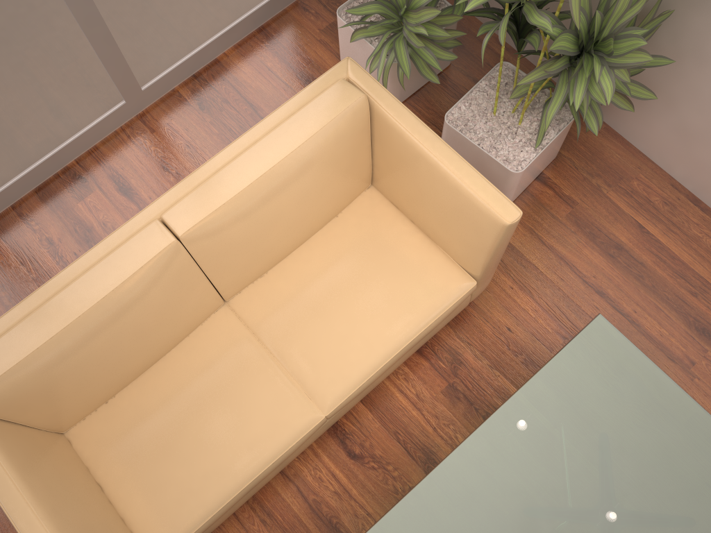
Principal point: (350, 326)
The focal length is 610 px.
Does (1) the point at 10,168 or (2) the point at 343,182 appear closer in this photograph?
(2) the point at 343,182

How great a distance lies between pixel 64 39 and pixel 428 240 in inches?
67.0

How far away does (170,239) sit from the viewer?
194 cm

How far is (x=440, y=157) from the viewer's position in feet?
6.67

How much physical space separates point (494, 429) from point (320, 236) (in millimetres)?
988

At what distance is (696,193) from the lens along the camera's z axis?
9.23 ft

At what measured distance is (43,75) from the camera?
2564 millimetres

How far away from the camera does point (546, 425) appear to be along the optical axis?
6.51 feet

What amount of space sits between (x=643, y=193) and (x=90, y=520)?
8.73 ft

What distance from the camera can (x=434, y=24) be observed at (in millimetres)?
2373

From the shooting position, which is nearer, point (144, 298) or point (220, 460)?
point (144, 298)

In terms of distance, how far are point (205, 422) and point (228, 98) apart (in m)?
1.76

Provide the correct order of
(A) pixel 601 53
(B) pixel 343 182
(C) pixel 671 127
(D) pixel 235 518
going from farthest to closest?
(C) pixel 671 127, (D) pixel 235 518, (B) pixel 343 182, (A) pixel 601 53

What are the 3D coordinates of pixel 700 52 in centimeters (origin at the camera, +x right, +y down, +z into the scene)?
(133, -104, 233)

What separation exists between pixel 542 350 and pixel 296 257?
1.13m

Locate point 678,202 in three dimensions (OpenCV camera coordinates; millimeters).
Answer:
(1507, -566, 2819)

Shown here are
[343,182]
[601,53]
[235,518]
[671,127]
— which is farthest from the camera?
[671,127]

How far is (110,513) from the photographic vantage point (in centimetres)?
207

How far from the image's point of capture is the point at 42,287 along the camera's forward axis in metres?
1.95

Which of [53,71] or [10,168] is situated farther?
[10,168]

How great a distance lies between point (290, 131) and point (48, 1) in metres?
1.16

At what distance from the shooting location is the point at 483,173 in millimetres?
2725

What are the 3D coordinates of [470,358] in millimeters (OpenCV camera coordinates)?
(514, 140, 2638)
